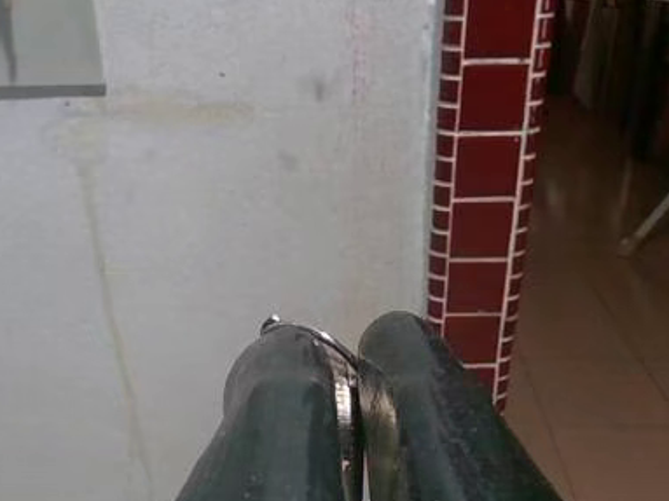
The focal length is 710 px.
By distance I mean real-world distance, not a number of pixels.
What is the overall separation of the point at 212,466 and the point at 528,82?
51.4 centimetres

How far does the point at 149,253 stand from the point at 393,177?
23.0cm

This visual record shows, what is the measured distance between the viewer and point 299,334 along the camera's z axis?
0.09 metres

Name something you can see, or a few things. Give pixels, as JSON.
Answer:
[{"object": "metal key ring", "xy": [343, 425]}]

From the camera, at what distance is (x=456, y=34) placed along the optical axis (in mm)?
528

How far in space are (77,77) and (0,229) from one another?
6.62 inches

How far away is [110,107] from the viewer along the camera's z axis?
59.2cm

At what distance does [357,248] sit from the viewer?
0.63m

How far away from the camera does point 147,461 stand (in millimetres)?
736

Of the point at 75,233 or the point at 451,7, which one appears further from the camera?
the point at 75,233

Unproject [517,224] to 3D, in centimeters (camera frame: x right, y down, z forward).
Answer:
(14.4, -1.9, 58.0)

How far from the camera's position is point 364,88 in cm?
57.6

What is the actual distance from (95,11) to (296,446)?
1.857 ft

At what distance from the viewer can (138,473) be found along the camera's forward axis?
74.3cm

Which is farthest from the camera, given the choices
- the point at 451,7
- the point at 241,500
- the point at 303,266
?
the point at 303,266

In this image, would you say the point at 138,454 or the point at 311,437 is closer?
the point at 311,437

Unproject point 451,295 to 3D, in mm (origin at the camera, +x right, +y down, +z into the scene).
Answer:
(98, 40, 607)

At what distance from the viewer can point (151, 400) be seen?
70.5cm
